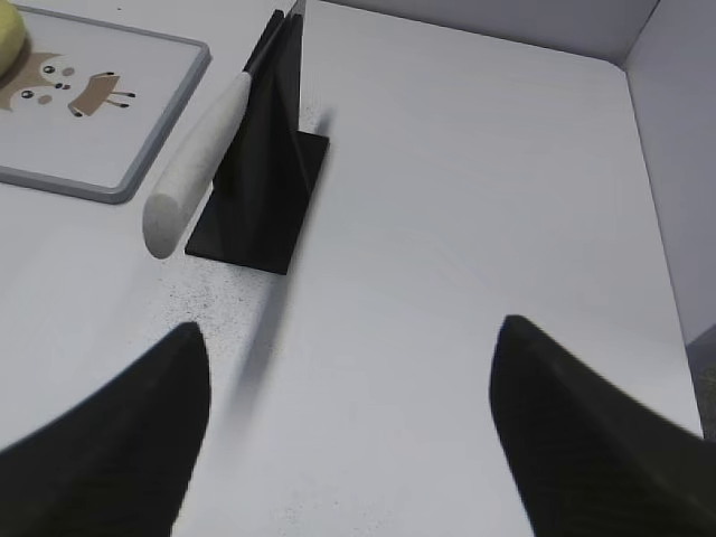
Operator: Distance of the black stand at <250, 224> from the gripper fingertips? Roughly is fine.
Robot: ~0.28m
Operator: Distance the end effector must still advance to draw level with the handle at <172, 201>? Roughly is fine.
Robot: ~0.15m
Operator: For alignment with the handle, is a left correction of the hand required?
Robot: yes
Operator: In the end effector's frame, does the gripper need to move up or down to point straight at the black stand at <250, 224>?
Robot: down
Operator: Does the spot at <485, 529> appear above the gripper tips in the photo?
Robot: no
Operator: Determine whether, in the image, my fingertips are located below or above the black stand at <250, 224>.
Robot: below
